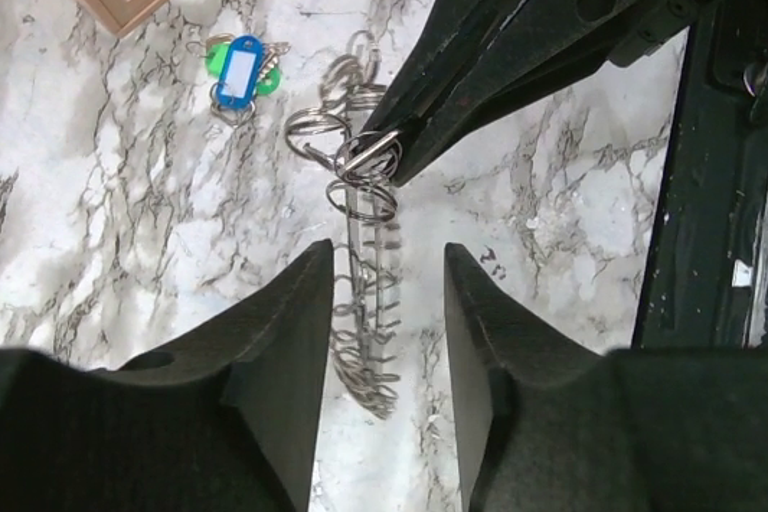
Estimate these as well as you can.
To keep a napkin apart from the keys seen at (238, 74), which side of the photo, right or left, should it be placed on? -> right
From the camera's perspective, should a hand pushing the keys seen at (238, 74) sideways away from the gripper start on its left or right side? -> right
